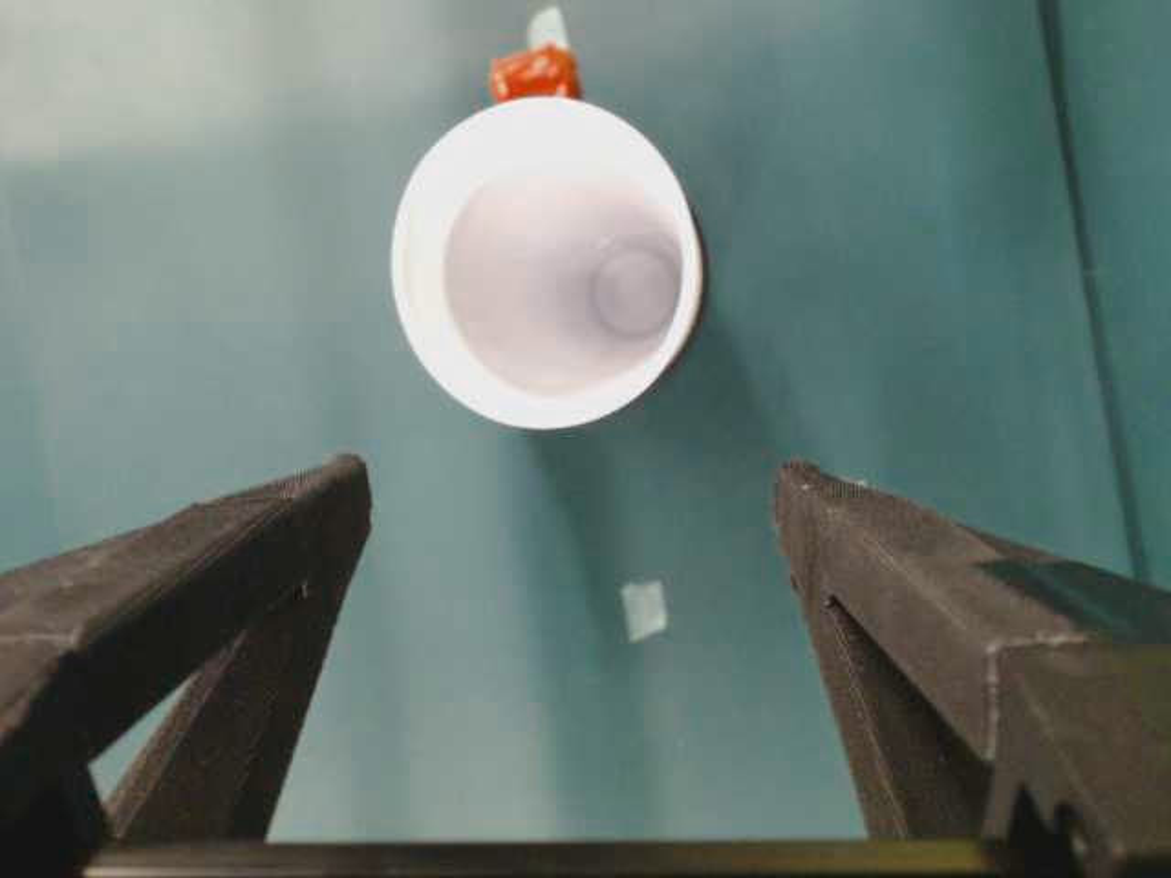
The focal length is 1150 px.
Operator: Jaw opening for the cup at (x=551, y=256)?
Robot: Around 0.072 metres.
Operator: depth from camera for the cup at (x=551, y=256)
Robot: Around 0.321 metres.
